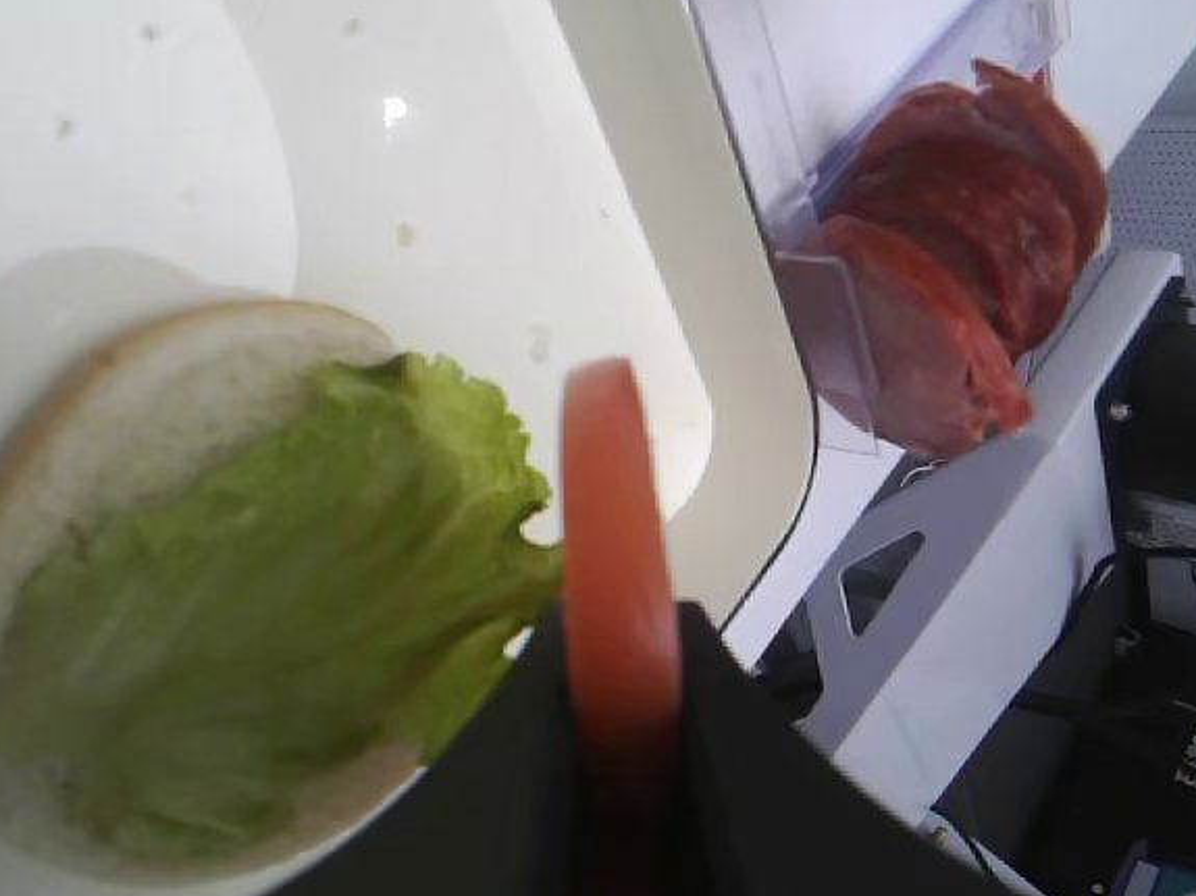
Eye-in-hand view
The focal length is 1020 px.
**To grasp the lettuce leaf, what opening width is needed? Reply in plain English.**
The breadth of the lettuce leaf is about 4.5 cm.

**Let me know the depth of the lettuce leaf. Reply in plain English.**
From the viewpoint of this photo, the lettuce leaf is 14.7 cm away.

